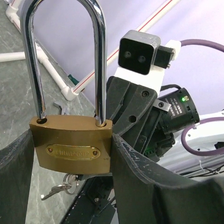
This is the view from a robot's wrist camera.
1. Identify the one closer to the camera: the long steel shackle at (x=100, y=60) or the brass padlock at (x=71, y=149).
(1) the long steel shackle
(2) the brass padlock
(1)
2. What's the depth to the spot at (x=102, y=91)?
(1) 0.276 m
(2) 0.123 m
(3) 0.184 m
(2)
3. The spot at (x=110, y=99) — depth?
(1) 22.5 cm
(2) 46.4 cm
(1)
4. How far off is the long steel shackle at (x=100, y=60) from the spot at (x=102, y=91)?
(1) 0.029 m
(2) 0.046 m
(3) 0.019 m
(3)
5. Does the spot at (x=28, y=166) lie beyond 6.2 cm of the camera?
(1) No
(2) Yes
(2)
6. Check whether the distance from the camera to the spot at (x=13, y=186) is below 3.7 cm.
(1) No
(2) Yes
(1)
